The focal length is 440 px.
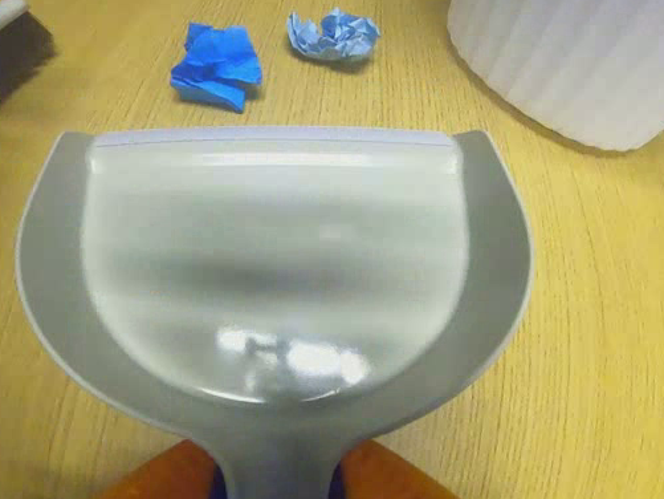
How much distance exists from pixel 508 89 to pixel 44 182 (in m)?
0.26

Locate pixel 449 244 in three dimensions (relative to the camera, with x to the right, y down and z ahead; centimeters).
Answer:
(5.1, -0.2, 17.8)

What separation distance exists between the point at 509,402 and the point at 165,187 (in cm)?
18.8

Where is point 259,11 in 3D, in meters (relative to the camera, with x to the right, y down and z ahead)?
(-0.046, -0.191, 0.252)

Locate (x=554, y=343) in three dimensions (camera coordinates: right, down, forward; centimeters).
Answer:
(10.7, 5.0, 17.8)

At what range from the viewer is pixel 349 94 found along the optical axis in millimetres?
227

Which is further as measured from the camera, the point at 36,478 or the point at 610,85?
the point at 610,85

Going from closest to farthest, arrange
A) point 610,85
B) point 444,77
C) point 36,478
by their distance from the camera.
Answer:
point 36,478
point 610,85
point 444,77

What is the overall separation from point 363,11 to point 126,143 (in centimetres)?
20.8

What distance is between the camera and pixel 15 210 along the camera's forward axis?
0.560ft

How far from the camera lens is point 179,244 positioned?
0.556ft

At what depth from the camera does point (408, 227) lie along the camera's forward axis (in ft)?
0.59

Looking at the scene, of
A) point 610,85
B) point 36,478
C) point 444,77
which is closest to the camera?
point 36,478

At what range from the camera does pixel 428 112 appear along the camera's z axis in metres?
0.23

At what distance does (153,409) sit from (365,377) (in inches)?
3.11

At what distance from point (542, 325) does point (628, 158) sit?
170 mm

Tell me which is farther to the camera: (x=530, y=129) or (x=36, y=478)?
(x=530, y=129)

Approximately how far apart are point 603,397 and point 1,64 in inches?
17.61

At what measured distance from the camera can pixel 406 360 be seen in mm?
159

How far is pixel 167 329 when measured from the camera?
0.16 meters

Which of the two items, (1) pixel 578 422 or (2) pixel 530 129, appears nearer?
(1) pixel 578 422

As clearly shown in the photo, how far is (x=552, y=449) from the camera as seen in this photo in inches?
6.12

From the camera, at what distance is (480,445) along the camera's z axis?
15.4 cm
